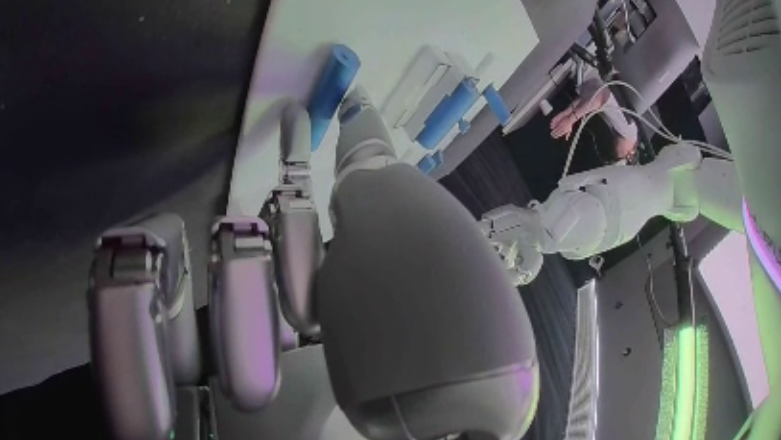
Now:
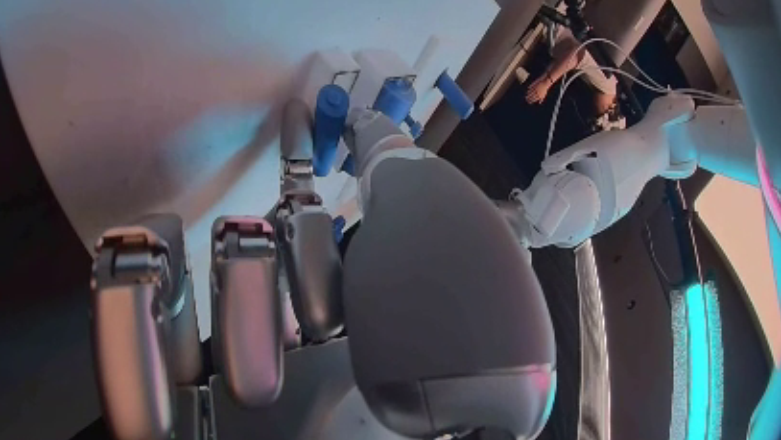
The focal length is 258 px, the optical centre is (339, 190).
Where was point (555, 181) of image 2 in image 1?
[569, 197]
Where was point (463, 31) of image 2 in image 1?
[509, 53]
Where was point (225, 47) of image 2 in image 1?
[389, 20]
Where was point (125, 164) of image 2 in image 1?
[303, 76]
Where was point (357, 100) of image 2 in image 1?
[442, 85]
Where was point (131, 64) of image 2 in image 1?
[345, 7]
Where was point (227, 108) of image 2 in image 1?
[371, 62]
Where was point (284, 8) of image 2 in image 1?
[423, 8]
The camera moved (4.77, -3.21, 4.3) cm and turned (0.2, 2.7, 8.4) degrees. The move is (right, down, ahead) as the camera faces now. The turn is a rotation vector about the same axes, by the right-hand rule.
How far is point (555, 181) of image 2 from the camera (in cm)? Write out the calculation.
In image 1: (569, 197)
Lens distortion: too large to triangulate
Depth by eye ~ 28.9 cm
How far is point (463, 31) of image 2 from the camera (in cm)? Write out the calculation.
In image 1: (509, 53)
Lens distortion: too large to triangulate
Depth by eye ~ 21.8 cm
